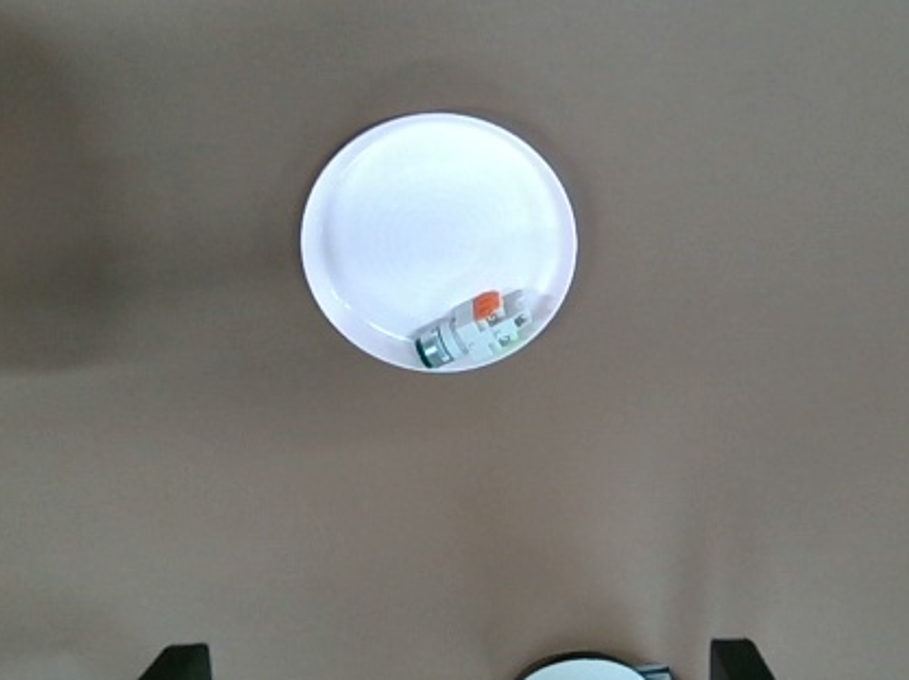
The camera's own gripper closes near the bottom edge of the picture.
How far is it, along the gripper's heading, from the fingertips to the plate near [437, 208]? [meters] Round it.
Approximately 0.42 m.
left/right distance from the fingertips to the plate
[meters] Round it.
Something like 0.04 m to the left.
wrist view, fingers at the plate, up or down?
Direction: up.
